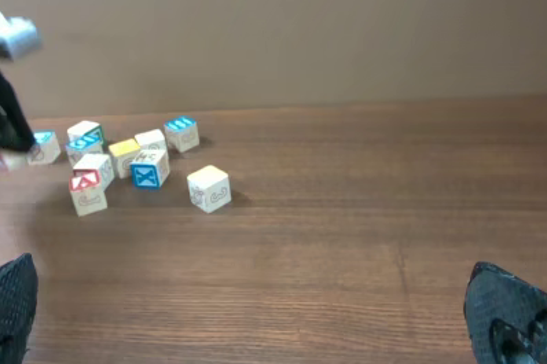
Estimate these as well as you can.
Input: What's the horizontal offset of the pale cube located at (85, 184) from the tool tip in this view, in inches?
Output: left: 6.4
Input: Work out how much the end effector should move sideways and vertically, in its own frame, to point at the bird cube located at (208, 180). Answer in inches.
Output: left: 1.7 / down: 6.1
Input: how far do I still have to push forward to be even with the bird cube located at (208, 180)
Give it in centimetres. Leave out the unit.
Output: 28.5
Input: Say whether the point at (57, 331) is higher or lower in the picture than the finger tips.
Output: lower
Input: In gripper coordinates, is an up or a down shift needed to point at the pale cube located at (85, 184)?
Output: down
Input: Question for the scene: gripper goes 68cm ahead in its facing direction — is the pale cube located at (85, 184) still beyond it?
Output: no
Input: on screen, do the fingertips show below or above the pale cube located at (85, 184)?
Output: below
